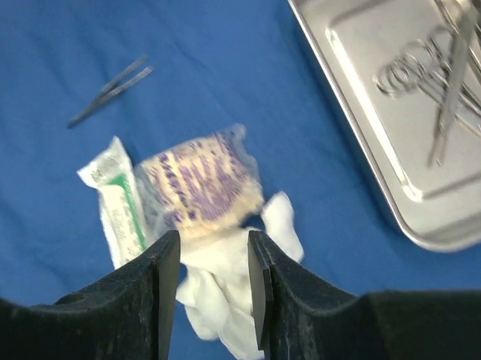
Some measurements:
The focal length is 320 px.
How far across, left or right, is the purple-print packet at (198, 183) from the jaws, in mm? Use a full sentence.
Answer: Seen from the wrist camera, the purple-print packet at (198, 183) is offset from the fingertips by 15 mm left.
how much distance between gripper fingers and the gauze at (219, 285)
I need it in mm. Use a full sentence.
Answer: Distance from the claw tips to the gauze at (219, 285) is estimated at 94 mm.
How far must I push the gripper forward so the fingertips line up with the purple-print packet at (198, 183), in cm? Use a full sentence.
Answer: The approach-axis offset between the TCP and the purple-print packet at (198, 183) is 8.1 cm.
